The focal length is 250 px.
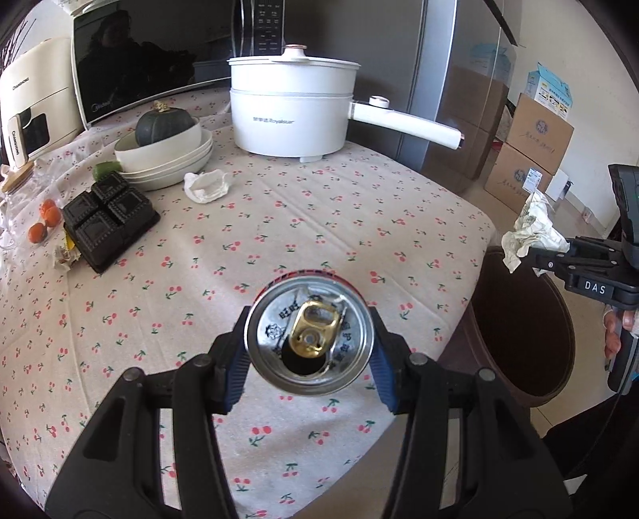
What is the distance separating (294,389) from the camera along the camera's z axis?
88 millimetres

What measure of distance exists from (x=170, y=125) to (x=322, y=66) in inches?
9.29

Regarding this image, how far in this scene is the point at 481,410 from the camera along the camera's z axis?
48 mm

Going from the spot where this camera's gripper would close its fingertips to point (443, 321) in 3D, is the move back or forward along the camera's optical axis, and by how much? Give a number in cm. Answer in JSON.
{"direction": "forward", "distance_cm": 5.7}

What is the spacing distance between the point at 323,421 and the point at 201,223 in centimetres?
23.7

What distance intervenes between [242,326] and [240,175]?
297mm

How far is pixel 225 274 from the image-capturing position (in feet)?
0.709

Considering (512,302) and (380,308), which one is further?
(512,302)

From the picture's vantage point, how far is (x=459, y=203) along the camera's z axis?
34.1 cm

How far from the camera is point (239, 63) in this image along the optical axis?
28.1 centimetres

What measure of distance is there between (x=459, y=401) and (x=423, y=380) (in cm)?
1.8

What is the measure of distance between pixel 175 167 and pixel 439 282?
0.357 metres

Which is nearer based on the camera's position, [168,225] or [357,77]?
[168,225]

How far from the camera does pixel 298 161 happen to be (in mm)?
395

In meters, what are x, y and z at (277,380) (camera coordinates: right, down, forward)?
(-0.013, 0.052, 0.089)

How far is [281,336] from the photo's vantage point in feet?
0.311

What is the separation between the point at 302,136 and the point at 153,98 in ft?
1.056

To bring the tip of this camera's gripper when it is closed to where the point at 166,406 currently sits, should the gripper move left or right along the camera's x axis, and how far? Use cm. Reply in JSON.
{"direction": "left", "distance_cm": 4.9}

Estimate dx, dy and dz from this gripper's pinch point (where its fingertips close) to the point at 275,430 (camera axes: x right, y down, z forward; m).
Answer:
(-0.022, 0.085, 0.000)

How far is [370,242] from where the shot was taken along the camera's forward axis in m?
0.260

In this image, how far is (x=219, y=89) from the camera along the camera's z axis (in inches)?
17.64

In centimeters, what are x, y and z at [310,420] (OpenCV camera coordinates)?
(0.1, 11.1, 13.4)

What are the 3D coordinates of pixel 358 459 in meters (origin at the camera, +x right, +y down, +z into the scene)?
(0.035, 0.145, 0.123)

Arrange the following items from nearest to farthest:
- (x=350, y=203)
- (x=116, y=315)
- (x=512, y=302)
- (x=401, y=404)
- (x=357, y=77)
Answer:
1. (x=401, y=404)
2. (x=116, y=315)
3. (x=350, y=203)
4. (x=512, y=302)
5. (x=357, y=77)

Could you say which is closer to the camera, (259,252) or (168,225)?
(259,252)

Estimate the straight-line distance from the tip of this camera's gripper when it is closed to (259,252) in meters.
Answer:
0.122

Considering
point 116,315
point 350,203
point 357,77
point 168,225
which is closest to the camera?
point 116,315
